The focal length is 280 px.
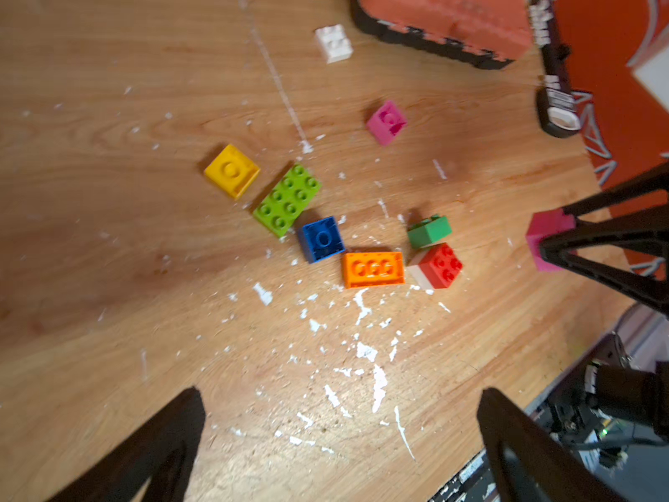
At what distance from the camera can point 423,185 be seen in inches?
13.13

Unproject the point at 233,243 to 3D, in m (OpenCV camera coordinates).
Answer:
(-0.085, -0.006, 0.240)

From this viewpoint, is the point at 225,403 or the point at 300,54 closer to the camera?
the point at 225,403

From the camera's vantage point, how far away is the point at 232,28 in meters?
0.268

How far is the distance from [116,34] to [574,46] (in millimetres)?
758

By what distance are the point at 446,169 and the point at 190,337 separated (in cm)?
32.7

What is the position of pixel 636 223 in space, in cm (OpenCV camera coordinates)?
(18.1, -1.6, 16.4)

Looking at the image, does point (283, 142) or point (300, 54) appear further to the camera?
point (300, 54)

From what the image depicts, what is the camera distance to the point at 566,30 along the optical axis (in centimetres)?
54.3

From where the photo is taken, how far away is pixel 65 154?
0.668 feet

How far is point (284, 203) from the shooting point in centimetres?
25.2

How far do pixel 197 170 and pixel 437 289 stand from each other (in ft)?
0.871

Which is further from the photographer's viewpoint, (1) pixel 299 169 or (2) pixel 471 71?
(2) pixel 471 71

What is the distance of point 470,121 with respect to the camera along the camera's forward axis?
0.385m

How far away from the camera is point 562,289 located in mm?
409

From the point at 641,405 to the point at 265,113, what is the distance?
0.527 m

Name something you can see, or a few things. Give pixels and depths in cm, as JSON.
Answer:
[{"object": "white brick", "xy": [334, 42], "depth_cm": 30.3}, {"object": "orange brick", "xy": [373, 269], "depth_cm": 28.1}, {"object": "case", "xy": [445, 30], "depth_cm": 33.4}]

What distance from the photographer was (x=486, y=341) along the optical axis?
1.098 ft
